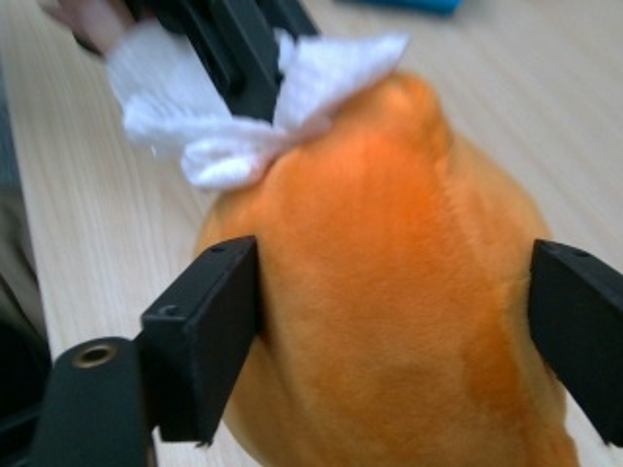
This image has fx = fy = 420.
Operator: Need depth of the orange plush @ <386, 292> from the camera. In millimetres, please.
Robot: It's 84 mm away.
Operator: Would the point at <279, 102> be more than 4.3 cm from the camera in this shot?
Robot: Yep
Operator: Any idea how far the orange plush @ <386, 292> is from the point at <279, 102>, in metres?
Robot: Just about 0.055 m.
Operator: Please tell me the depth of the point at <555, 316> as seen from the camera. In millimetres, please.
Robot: Roughly 80 mm from the viewpoint.
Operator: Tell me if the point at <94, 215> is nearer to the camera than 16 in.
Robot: Yep
